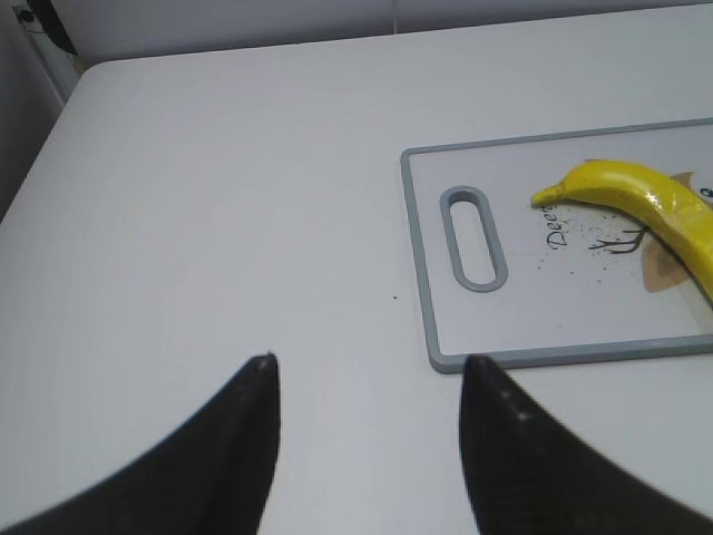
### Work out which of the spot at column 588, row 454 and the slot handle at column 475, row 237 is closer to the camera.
The spot at column 588, row 454

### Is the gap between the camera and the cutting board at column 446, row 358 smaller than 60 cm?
Yep

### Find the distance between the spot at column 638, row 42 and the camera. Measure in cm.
~58.2 cm

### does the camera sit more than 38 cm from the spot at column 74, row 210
Yep

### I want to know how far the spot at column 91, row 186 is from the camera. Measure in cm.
~53.6 cm

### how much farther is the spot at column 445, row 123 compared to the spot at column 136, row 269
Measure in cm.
~7.6 cm

